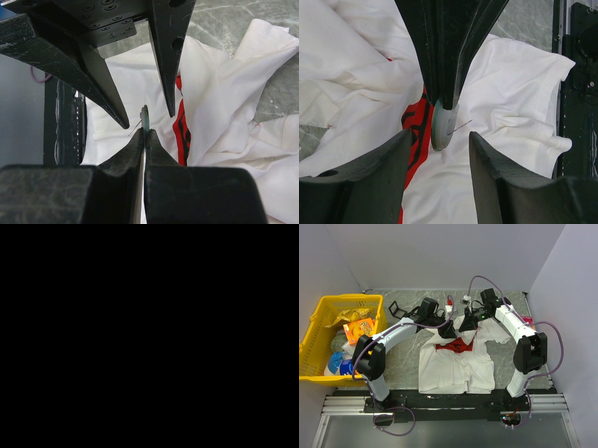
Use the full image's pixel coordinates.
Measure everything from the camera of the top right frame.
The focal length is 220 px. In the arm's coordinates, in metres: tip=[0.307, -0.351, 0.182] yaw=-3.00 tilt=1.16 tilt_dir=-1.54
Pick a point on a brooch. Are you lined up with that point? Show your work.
Brooch: at (442, 126)
Going straight down, the gripper lands at: (439, 136)
Error right in the picture ≈ -0.004 m
Error up in the picture ≈ 0.003 m
Picture right, in the arm's axes = (cos(yaw), sin(yaw)) = (cos(-3.00), sin(-3.00)) = (-0.990, -0.141)
Picture up, in the arm's axes = (-sin(yaw), cos(yaw)) = (0.141, -0.990)
Move = error right × picture right + error up × picture up = -0.004 × (-0.990, -0.141) + 0.003 × (0.141, -0.990) = (0.004, -0.002) m
New position = tip + move = (0.307, -0.351) + (0.004, -0.002) = (0.311, -0.353) m
Length of the move = √(0.004² + (-0.002)²) = 0.004 m
Lined up (within 0.02 m)? 0.004 < 0.02, so yes
